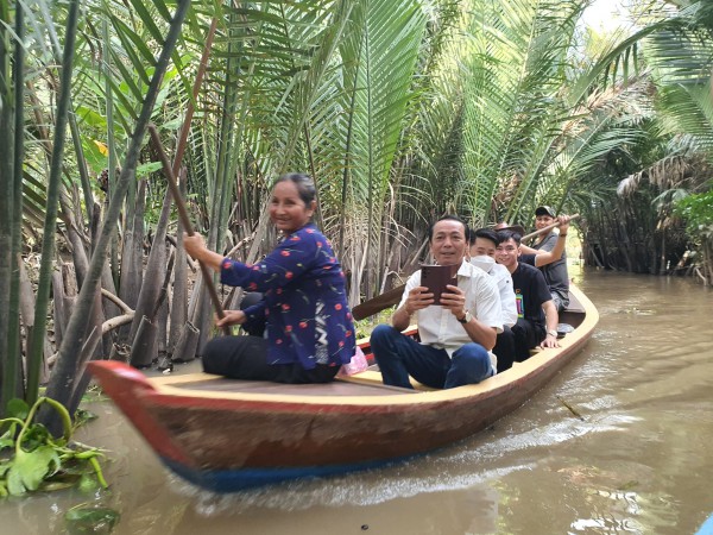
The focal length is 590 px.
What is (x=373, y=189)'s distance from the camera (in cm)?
503

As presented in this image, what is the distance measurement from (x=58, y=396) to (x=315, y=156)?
2610 mm

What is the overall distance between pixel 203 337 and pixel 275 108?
1678 mm

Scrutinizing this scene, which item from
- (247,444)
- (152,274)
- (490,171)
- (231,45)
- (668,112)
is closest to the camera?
(247,444)

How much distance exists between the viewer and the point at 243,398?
186cm

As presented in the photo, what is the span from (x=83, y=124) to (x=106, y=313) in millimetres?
1669

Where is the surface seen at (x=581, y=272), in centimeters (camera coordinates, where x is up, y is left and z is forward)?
(-15, -620, 1639)

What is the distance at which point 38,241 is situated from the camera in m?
3.19

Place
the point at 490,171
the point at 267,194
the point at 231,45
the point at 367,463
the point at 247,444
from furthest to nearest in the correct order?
the point at 490,171 → the point at 267,194 → the point at 231,45 → the point at 367,463 → the point at 247,444

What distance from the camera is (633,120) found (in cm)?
1078

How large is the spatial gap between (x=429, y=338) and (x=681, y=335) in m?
3.93

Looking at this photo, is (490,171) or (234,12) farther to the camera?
(490,171)

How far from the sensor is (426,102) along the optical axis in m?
6.59

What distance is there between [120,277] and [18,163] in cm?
173

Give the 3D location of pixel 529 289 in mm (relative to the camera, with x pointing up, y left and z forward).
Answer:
(-147, -1158, 3984)

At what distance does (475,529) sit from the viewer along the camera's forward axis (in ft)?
6.57

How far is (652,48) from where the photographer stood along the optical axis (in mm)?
5652

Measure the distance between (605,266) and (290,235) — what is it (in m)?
16.9

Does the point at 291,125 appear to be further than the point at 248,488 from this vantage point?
Yes

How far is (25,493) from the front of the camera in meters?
2.16

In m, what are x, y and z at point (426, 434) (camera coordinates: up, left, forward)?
(-0.70, -0.29, 2.50)

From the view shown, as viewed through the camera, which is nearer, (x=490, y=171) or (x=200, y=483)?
(x=200, y=483)

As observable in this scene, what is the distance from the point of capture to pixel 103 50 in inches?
116
